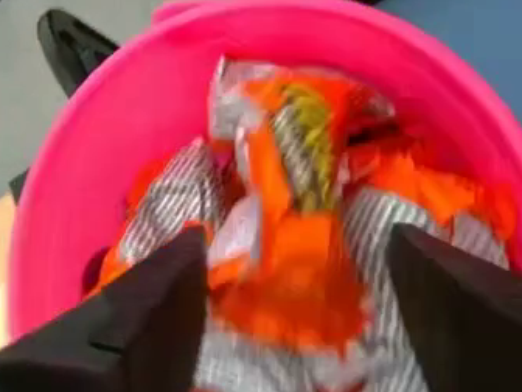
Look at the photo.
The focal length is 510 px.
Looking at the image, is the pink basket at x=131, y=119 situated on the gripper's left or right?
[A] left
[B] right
A

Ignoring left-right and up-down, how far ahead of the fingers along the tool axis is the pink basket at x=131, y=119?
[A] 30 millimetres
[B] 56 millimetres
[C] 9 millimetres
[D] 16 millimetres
B

